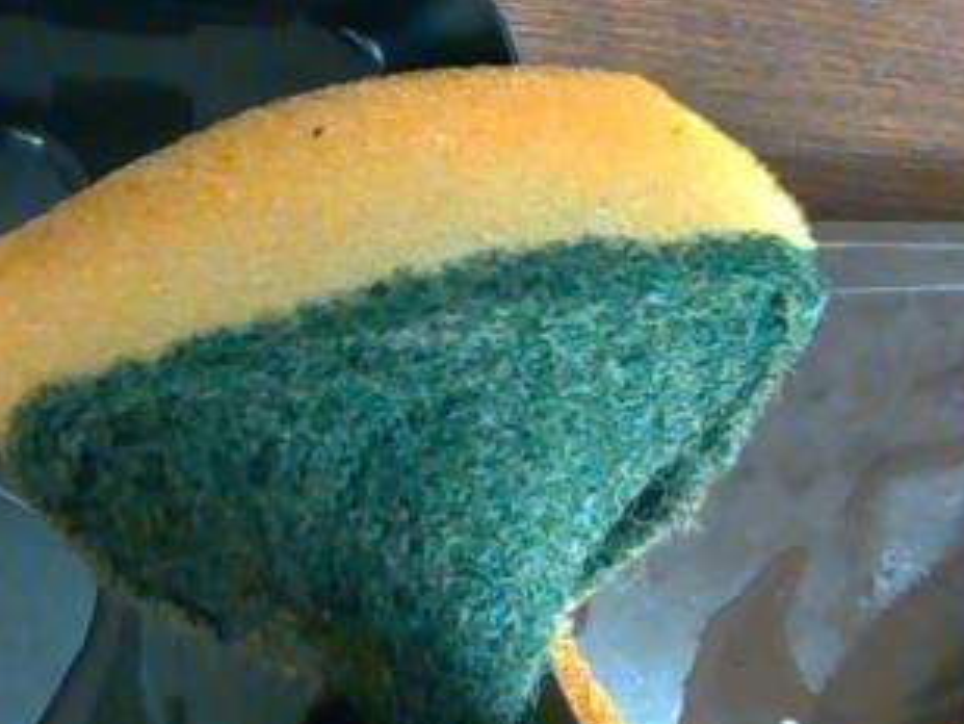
Prompt: Can the hand, opened 3 centimetres, get around the yellow-and-green sponge seen at 388,376?
Response: nope

